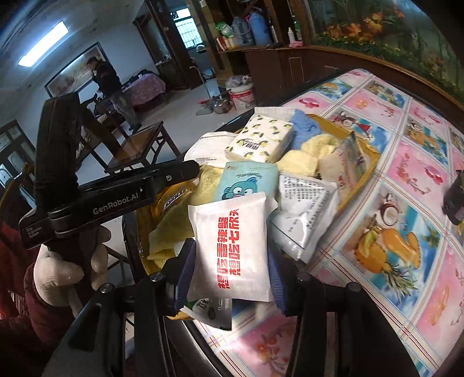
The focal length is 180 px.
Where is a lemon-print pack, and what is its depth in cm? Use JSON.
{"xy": [261, 139], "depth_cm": 18.5}
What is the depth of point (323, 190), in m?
0.14
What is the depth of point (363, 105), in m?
0.28
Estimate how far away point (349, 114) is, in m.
0.28
